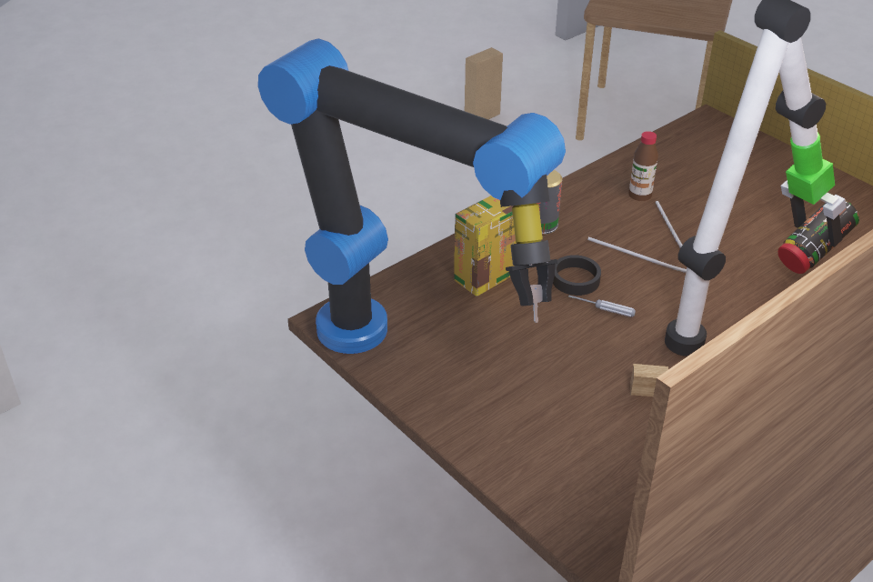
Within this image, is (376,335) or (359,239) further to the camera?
(376,335)

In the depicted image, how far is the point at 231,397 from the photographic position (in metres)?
2.73

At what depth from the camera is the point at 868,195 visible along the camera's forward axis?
2252 mm

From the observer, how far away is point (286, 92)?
5.248ft

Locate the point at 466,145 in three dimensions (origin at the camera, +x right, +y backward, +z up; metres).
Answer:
(0.045, -1.566, 0.213)

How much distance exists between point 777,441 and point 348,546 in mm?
1160

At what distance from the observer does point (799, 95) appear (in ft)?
5.49

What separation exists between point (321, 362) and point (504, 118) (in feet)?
4.45

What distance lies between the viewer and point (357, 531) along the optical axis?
7.916ft

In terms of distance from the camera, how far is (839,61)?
162.13 inches

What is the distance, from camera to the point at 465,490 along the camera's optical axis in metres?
2.50

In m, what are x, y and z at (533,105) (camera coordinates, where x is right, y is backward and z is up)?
(0.348, -3.856, 0.666)

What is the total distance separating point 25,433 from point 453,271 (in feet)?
4.13

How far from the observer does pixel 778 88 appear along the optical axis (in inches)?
92.99

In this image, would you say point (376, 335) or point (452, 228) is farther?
point (452, 228)

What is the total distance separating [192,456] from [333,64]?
1.29 meters

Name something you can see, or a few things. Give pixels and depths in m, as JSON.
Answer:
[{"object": "screwdriver", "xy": [610, 306], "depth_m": 1.955}]

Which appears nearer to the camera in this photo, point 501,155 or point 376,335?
point 501,155
